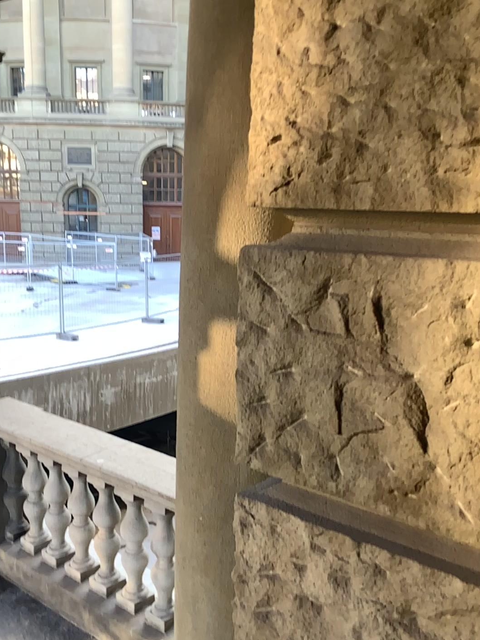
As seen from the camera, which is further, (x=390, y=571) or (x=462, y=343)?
(x=390, y=571)

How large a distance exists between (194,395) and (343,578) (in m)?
0.82

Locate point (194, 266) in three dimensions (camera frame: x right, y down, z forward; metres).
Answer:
(-0.13, -0.15, 1.99)

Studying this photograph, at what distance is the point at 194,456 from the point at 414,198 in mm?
1164

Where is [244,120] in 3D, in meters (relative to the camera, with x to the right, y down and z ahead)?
(0.01, -0.50, 1.83)

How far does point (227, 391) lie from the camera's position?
1.95 meters

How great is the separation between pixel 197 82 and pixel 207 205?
0.32 m

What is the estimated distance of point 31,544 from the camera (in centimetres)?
420

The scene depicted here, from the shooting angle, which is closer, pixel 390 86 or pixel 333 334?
pixel 390 86

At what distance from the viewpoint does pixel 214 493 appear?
6.70 ft

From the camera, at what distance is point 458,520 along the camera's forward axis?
1.14 m

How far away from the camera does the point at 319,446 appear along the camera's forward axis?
1313 millimetres

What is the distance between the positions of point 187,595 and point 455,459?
51.4 inches

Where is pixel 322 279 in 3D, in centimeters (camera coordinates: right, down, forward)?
(14, -7, 127)

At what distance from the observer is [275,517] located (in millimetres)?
1415

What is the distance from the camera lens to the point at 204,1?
187 cm

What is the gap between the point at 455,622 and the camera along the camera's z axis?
3.85 ft

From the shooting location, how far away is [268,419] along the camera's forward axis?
136 centimetres

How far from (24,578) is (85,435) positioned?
3.18ft

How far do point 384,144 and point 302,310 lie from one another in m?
0.32
